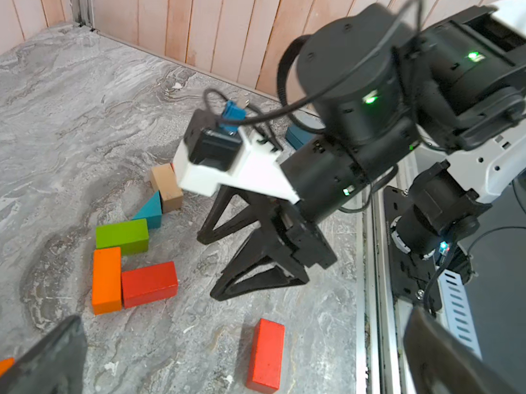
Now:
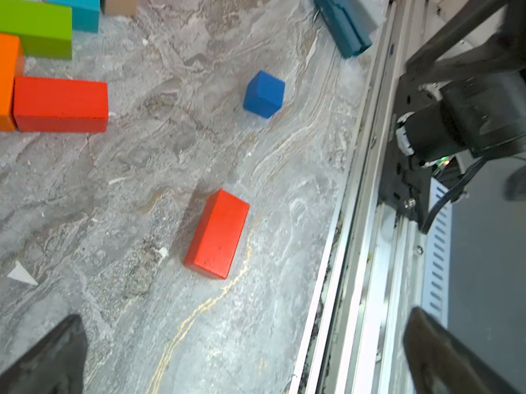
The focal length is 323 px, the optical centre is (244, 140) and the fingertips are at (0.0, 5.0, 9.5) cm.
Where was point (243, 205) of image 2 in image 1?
[280, 327]
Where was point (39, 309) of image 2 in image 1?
out of view
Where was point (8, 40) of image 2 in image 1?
[114, 250]
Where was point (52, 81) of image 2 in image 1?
[142, 269]
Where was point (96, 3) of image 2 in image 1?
[159, 210]
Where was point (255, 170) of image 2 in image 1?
[284, 297]
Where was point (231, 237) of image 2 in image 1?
[276, 354]
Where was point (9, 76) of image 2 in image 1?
[118, 273]
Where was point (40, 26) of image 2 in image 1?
[130, 236]
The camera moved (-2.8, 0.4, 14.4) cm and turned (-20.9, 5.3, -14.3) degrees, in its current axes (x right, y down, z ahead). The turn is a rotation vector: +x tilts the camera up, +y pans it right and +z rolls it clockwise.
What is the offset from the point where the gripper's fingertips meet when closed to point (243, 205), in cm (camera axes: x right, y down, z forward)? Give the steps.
Match in image 1: (280, 327)
Lens distortion: small, but non-square pixels can throw off triangulation
Depth by eye ~ 26.3 cm
Right of the camera ~ -0.1 cm
Down from the camera ~ 4.9 cm
Offset = (right, down, depth) - fingertips = (-0.1, 4.9, 26.3) - (0.0, 5.0, 9.5) = (-0.1, -0.1, 16.8) cm
Between the fingers? no
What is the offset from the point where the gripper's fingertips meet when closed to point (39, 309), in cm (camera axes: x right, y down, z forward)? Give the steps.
Match in image 1: out of view, so can't triangulate
Depth by eye ~ 20.9 cm
Right of the camera ~ -13.3 cm
Down from the camera ~ 10.3 cm
Offset = (right, down, depth) - fingertips = (-13.3, 10.3, 20.9) - (0.0, 5.0, 9.5) = (-13.3, 5.3, 11.4) cm
Between the fingers? no
